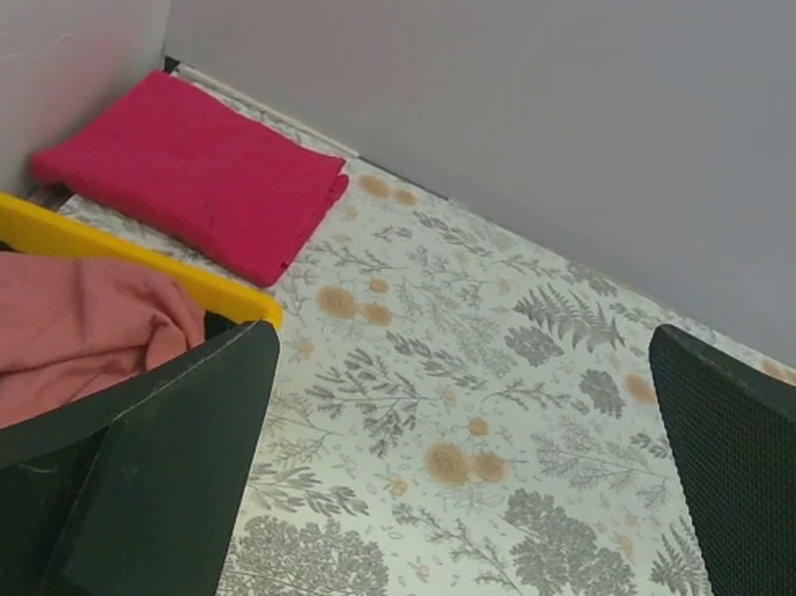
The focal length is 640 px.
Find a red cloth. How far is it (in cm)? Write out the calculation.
Position in the image: (171, 158)
Edges: (94, 123), (315, 227)
Span in the image = sqrt((315 - 94)^2 + (227 - 123)^2) = 244 px
True span: about 22.6 cm
Distance from the camera = focal length * true span / span in the image = 640 * 22.6 / 244 = 59.3 cm
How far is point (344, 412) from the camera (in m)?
0.520
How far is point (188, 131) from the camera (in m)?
0.637
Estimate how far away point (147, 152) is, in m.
0.598
